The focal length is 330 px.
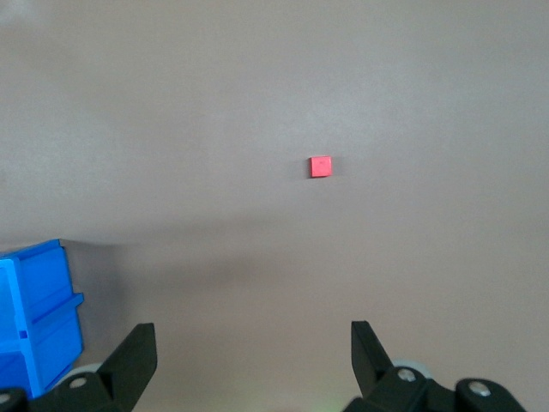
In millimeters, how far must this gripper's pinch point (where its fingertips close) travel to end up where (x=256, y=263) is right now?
496

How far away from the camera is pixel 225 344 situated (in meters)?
0.680

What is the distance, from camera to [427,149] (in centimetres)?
62.3

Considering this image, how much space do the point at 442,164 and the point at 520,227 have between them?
201 millimetres

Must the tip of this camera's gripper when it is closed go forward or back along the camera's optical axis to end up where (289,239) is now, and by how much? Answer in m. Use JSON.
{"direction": "forward", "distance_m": 0.485}

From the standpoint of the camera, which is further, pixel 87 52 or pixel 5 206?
pixel 5 206

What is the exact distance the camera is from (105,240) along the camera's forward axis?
655 mm

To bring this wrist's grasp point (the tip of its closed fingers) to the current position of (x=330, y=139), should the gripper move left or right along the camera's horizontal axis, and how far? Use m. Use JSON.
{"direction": "right", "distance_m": 0.113}

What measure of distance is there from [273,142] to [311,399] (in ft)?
1.762

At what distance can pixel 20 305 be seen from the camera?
0.512 meters

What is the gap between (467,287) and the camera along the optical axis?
0.657m

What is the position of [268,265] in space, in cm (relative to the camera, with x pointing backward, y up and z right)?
(-65.7, -11.5, -1.5)

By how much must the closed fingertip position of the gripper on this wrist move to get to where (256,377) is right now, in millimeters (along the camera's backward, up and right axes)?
(-524, -294, -32)

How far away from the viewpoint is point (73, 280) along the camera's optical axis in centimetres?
66.7

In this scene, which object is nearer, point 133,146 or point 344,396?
point 133,146

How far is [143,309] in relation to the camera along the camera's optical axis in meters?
0.672

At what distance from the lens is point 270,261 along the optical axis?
65.5 cm

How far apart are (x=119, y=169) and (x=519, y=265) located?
0.804 metres

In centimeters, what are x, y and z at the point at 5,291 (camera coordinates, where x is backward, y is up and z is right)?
(-65.8, -16.8, -54.2)

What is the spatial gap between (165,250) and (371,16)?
58.3cm

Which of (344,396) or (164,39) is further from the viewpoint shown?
(344,396)

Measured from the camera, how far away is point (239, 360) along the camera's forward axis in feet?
2.242

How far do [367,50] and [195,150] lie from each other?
36.8 centimetres

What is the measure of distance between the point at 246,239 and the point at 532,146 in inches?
22.39

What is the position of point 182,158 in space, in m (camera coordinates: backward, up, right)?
(-0.632, 0.093, -0.179)
